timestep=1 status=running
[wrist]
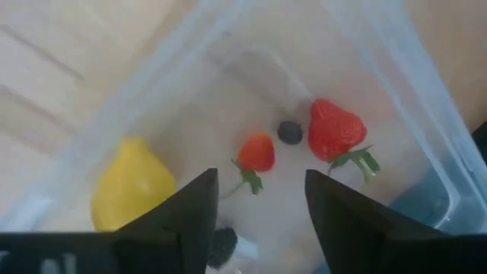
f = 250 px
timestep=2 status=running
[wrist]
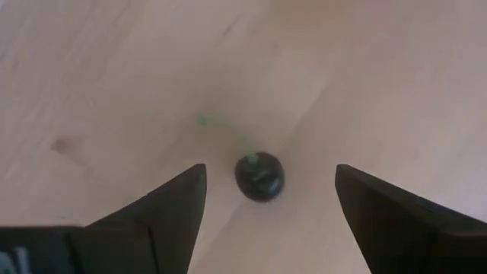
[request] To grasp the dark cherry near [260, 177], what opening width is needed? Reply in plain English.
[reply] About 2.6 cm, judging by the image.
